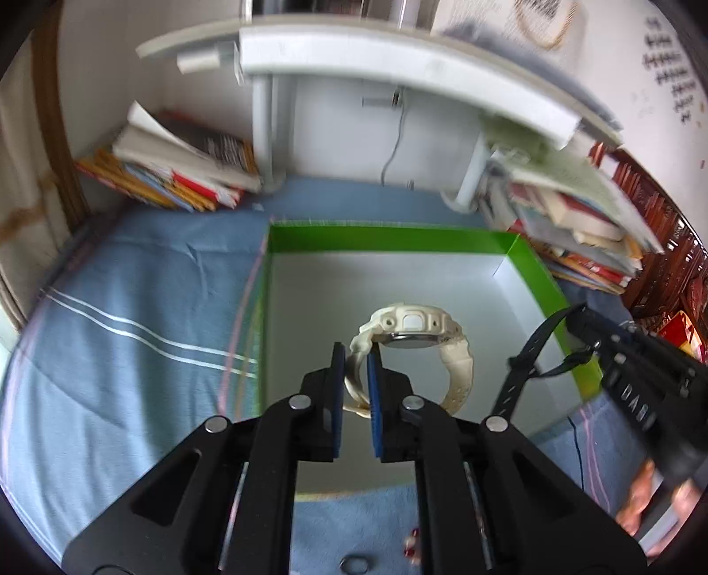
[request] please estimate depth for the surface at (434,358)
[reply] About 9.3 in
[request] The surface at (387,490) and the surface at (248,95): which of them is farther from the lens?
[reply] The surface at (248,95)
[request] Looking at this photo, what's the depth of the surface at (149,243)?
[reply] About 11.2 in
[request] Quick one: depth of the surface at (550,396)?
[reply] About 8.3 in
